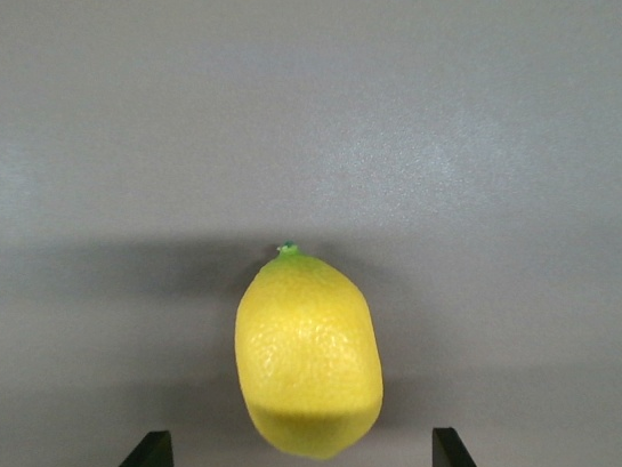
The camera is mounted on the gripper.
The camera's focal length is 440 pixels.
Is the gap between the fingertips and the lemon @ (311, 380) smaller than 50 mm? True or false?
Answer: True.
